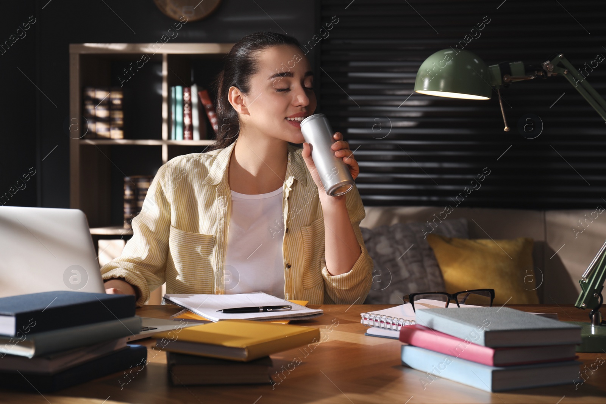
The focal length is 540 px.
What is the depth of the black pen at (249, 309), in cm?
113.1
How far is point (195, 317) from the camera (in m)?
1.12
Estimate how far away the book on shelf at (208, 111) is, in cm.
279.5
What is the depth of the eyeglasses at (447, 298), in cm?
105.7
